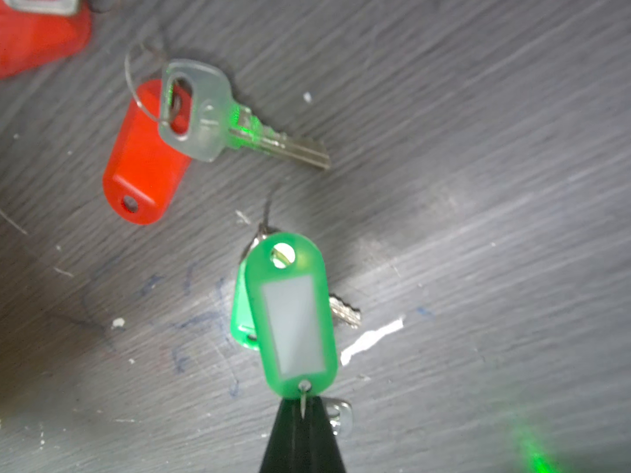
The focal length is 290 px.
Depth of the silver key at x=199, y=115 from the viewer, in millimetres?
Approximately 87 mm.
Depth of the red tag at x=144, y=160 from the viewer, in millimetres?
Approximately 95 mm.
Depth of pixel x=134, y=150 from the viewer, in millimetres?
Approximately 94 mm.
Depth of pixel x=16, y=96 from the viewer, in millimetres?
Approximately 91 mm.
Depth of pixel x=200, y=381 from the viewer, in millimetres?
Approximately 145 mm.
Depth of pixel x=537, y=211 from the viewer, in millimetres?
Approximately 96 mm.
